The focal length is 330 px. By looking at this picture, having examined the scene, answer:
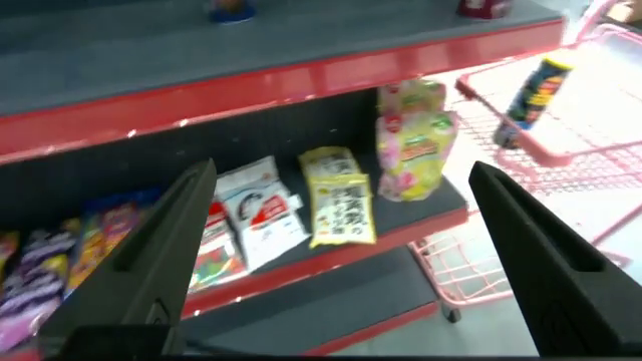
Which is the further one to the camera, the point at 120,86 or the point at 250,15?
the point at 250,15

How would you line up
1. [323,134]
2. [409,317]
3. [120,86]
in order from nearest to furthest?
[120,86]
[323,134]
[409,317]

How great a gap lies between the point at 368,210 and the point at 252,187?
0.257m

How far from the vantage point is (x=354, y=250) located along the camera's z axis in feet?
2.227

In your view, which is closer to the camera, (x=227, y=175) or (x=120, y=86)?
(x=120, y=86)

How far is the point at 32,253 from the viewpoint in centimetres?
65.0

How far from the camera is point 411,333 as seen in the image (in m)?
1.050

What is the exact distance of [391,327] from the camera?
3.275 feet

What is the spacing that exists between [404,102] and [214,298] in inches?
23.28

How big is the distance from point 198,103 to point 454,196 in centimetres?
62.4

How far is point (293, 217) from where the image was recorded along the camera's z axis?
0.688 meters

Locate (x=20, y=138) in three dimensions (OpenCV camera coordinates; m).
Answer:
(-0.278, -0.046, 0.303)

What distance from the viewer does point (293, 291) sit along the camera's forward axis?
1.014 metres

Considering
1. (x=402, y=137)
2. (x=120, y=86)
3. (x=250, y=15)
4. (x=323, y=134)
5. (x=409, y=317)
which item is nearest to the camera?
(x=120, y=86)

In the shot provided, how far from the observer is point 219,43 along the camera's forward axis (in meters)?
0.398

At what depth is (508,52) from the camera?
1.408 feet

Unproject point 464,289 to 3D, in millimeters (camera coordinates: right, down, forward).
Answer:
(505, 353, 1137)

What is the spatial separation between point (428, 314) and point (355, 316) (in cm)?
24.2

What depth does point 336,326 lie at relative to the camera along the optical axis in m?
0.955

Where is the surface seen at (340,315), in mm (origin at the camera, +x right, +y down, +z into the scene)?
(62, 379, 973)

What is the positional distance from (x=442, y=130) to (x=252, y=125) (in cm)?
41.4

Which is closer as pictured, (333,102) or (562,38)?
(562,38)

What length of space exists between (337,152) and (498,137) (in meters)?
0.370
